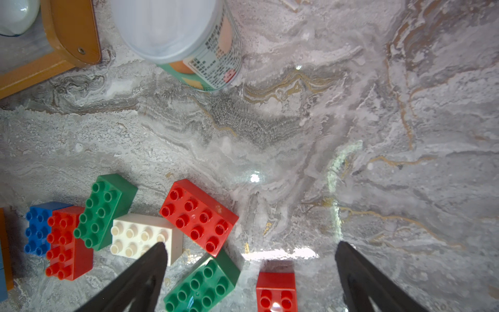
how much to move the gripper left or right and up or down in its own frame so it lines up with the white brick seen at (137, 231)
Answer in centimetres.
It's 10.5 cm to the left and 4.5 cm down.

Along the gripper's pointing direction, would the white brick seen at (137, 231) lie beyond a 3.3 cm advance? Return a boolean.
True

